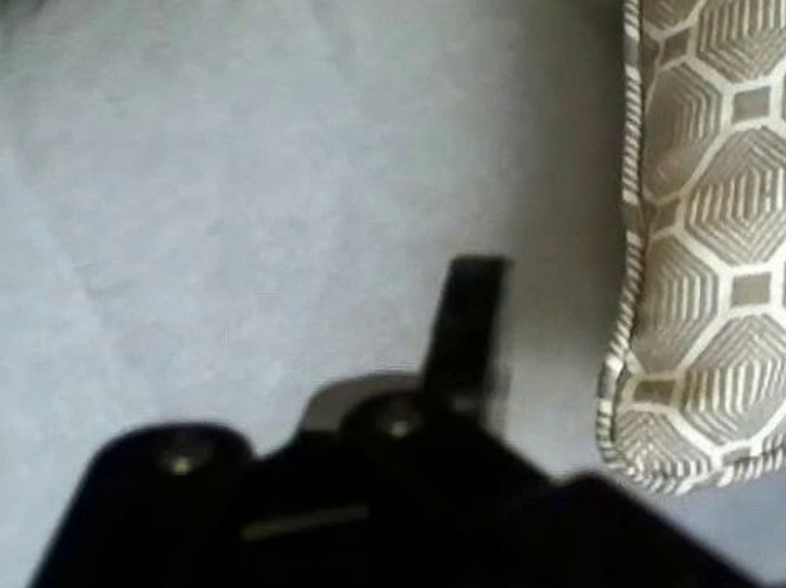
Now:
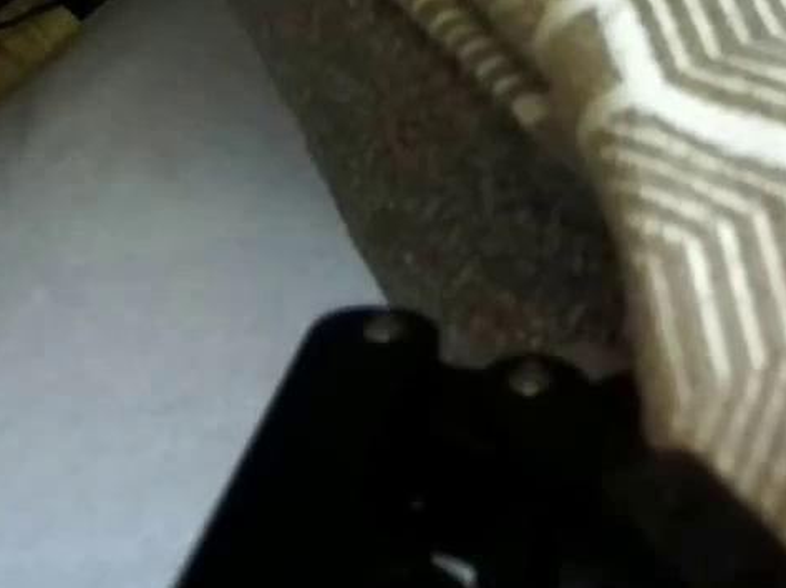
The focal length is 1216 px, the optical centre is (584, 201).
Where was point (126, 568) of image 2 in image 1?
[23, 444]
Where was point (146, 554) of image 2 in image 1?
[47, 433]
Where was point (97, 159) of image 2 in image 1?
[100, 38]
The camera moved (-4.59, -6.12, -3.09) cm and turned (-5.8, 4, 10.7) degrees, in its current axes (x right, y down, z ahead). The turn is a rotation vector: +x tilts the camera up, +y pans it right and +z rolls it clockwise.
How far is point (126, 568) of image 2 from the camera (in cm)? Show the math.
In image 1: (23, 444)
Lens distortion: small
Without the rotation = (23, 444) rotated by (5.8, -4, -10.7) degrees = (-26, 433)
Parallax in x = -26 − 126 = -152 px
Pixels from centre = -26 − 584 = -610 px
Depth = (focal length × move right − pixels from centre × move ahead) / parallax = (1216 × (-4.59) − (-610) × (-3.09)) / (-152) = (-5581.44 − 1884.9) / (-152) = -7466.34 / (-152) = 49.1 cm
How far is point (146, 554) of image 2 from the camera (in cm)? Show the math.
In image 1: (47, 433)
Lens distortion: small
Without the rotation = (47, 433) rotated by (5.8, -4, -10.7) degrees = (-4, 418)
Parallax in x = -4 − 146 = -150 px
Pixels from centre = -4 − 584 = -588 px
Depth = (focal length × move right − pixels from centre × move ahead) / parallax = (1216 × (-4.59) − (-588) × (-3.09)) / (-150) = (-5581.44 − 1816.92) / (-150) = -7398.36 / (-150) = 49.3 cm
